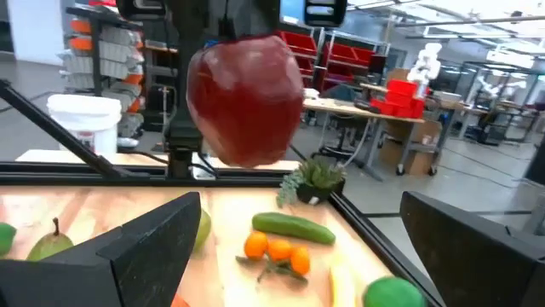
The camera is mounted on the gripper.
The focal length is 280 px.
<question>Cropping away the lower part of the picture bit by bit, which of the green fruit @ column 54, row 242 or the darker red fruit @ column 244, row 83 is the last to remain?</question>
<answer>the darker red fruit</answer>
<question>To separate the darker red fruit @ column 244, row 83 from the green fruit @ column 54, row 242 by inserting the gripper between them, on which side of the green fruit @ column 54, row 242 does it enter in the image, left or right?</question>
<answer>right</answer>
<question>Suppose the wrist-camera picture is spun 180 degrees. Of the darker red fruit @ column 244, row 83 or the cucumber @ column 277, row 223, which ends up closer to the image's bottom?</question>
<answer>the darker red fruit</answer>
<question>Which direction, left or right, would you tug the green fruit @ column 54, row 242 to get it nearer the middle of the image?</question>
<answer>right</answer>
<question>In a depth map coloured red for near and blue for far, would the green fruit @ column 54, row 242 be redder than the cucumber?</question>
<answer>yes</answer>
